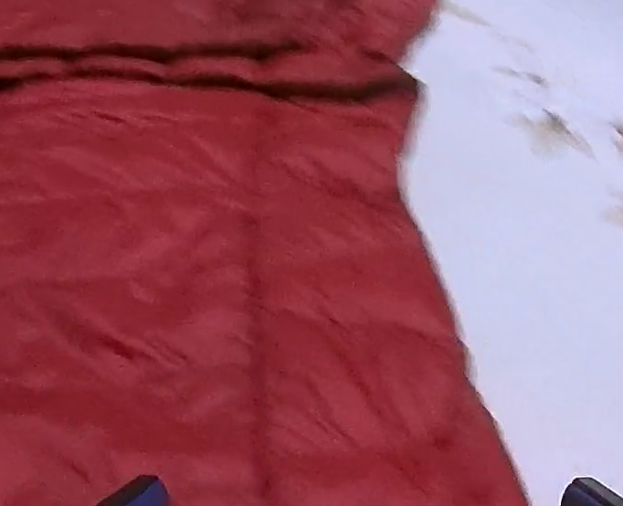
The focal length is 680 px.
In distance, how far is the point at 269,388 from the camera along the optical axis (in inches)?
7.71

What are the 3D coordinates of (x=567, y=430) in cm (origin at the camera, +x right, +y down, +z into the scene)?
(8.1, 5.5, 20.0)

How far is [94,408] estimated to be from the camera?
180mm

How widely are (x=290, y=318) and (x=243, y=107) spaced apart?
0.146m

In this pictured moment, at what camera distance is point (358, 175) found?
0.940 ft

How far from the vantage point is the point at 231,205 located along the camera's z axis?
0.855 feet

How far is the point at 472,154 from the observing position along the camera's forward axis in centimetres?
33.8

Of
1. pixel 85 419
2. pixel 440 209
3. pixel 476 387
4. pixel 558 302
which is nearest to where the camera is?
pixel 85 419

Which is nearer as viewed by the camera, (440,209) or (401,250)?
(401,250)

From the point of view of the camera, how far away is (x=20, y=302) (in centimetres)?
21.3

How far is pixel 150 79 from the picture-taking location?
0.354 m

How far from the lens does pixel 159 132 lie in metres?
0.300

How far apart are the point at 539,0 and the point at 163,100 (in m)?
0.377

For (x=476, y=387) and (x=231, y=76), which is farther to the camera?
(x=231, y=76)

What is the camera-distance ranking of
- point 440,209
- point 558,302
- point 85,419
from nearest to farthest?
1. point 85,419
2. point 558,302
3. point 440,209

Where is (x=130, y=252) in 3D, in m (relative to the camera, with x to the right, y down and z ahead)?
(-0.064, -0.001, 0.236)

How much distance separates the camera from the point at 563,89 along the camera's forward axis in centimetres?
41.5

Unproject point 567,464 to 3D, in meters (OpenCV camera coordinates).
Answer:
(0.078, 0.064, 0.191)

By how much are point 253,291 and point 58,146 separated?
127mm

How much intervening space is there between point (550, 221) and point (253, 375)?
0.159 meters

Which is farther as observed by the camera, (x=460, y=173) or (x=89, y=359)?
(x=460, y=173)

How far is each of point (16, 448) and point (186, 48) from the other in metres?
0.254
